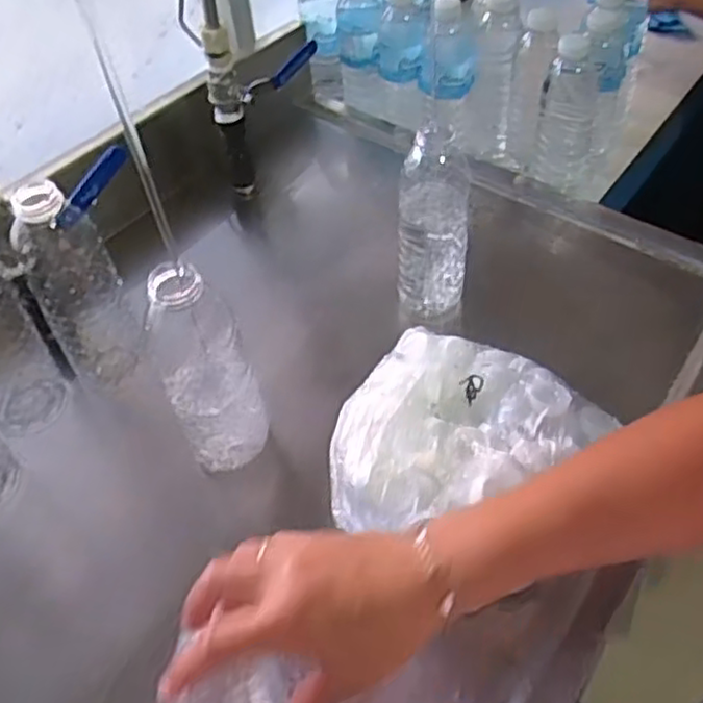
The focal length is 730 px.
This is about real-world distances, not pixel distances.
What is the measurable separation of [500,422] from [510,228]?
285 millimetres

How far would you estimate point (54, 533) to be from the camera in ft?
2.159

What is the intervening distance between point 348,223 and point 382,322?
17.0cm

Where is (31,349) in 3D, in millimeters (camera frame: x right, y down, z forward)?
(-270, -6, 661)

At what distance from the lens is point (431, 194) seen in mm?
608

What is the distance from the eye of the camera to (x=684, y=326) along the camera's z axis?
27.15 inches

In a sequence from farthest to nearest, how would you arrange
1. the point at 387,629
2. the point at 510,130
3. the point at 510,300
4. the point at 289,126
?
the point at 289,126 > the point at 510,130 > the point at 510,300 > the point at 387,629

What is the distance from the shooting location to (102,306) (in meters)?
0.657

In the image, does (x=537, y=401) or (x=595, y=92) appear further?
(x=595, y=92)

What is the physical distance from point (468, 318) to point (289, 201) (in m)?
0.279

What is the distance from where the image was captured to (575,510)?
0.405 metres

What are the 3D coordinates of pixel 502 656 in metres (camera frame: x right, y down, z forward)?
(0.103, 0.202, 0.518)

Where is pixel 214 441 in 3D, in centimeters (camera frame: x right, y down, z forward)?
(-9.9, 6.3, 56.5)

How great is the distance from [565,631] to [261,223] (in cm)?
53.7

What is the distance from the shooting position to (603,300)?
727 mm

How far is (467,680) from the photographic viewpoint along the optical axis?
0.516 metres

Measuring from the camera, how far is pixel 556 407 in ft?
1.817

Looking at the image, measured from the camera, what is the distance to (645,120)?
36.01 inches

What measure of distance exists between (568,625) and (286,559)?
220 mm

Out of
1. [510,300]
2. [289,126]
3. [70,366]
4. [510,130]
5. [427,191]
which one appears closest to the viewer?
[427,191]

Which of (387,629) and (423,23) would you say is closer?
(387,629)

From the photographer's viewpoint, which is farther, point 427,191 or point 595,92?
point 595,92

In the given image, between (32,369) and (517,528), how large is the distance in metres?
0.451
